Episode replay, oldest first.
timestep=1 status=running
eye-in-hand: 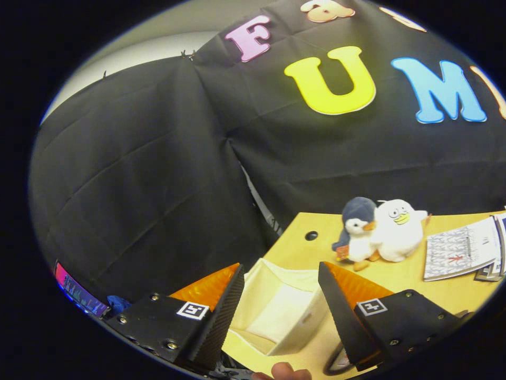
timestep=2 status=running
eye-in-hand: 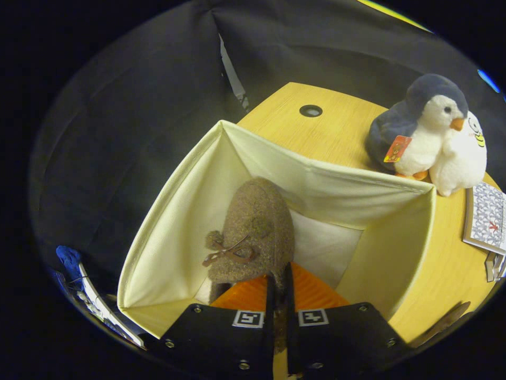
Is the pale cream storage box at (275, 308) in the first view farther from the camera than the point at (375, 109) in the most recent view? Yes.
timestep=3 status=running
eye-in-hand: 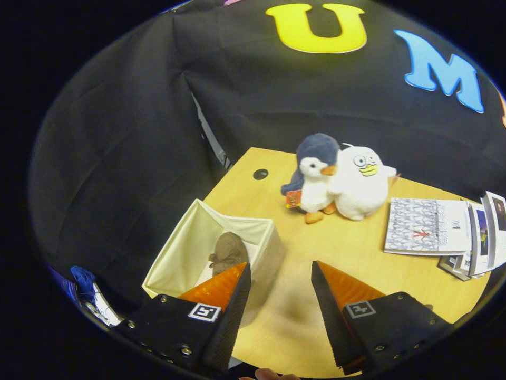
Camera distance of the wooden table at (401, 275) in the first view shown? About 27.9 cm.
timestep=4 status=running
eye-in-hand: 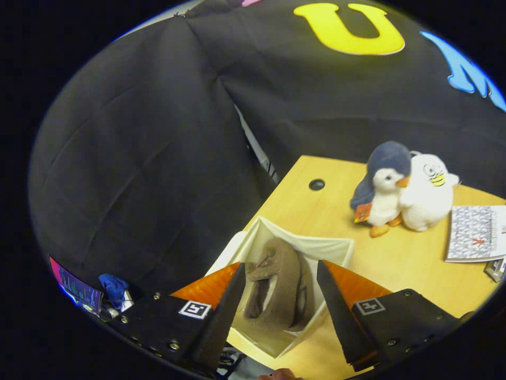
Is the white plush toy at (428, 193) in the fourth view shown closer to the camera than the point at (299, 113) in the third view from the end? Yes.
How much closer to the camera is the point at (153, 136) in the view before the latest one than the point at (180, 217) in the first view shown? 13.6 cm.
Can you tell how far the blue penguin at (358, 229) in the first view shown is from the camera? About 35.5 cm.
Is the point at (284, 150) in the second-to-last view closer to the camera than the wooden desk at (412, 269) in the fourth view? No.
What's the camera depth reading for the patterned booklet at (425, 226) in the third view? About 24.9 cm.
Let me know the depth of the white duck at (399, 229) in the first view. About 30.2 cm.
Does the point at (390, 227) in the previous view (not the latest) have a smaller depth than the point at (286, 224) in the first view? Yes.
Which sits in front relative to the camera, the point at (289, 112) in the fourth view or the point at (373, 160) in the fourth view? The point at (373, 160) in the fourth view.
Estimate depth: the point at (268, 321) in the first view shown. About 36.2 cm.
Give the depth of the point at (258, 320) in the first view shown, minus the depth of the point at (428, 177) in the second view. 15.5 cm.
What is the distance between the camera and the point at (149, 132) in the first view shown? About 74.2 cm.
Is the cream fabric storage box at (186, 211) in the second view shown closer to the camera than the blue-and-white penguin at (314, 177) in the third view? Yes.
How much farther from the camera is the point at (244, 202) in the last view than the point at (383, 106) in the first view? 63.0 cm.
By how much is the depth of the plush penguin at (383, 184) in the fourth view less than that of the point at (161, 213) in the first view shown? 52.8 cm.
